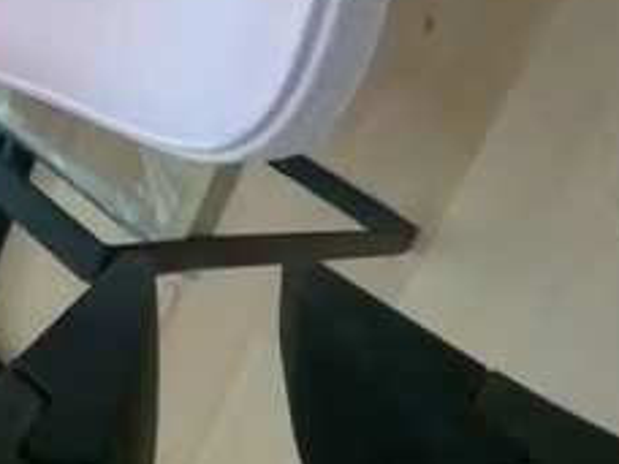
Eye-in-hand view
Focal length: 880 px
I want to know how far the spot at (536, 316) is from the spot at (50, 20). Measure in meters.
about 0.209 meters
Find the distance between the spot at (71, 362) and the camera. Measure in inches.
about 3.0 inches
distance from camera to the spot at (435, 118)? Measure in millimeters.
about 352 millimeters
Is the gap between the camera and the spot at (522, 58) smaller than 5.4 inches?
no
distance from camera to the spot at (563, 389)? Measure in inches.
about 13.2 inches
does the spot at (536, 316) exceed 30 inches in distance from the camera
no
